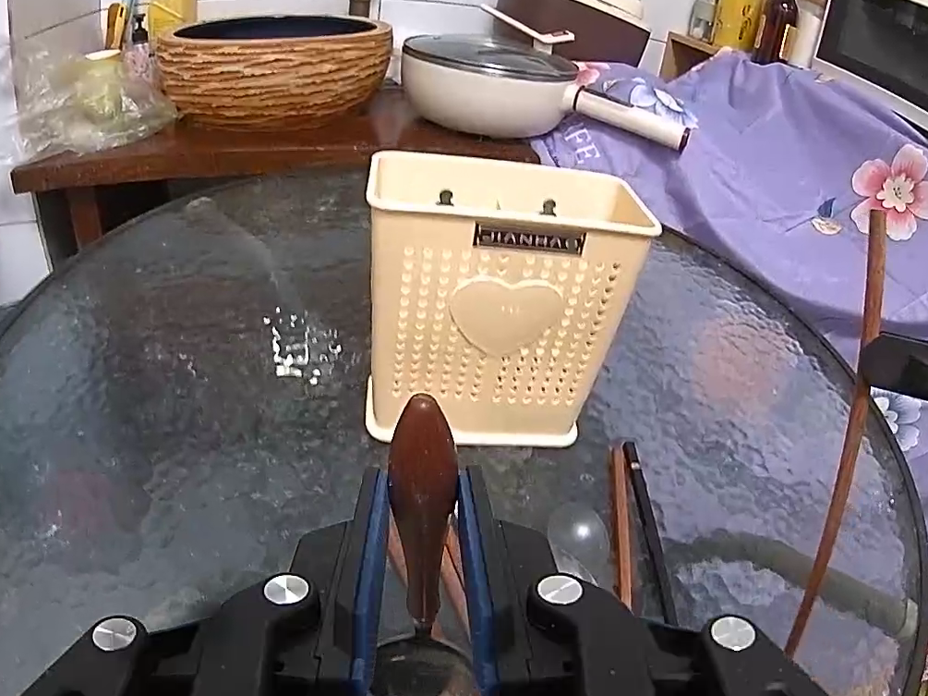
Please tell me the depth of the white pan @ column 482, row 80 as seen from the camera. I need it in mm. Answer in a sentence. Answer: The distance between the lens and the white pan @ column 482, row 80 is 732 millimeters.
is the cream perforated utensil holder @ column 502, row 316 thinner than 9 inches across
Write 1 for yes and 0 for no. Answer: 1
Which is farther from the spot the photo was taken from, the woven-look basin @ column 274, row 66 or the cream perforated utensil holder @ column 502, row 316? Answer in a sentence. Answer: From the camera's viewpoint, the farther of the woven-look basin @ column 274, row 66 and the cream perforated utensil holder @ column 502, row 316 is the woven-look basin.
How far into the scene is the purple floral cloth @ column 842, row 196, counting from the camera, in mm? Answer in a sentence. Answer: The purple floral cloth @ column 842, row 196 sits 699 millimeters from the camera.
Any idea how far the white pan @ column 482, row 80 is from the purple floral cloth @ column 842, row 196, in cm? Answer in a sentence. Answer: The distance separating the white pan @ column 482, row 80 and the purple floral cloth @ column 842, row 196 is roughly 59.7 centimeters.
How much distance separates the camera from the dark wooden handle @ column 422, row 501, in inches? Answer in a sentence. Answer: From where the picture was taken, the dark wooden handle @ column 422, row 501 is about 4.5 inches away.
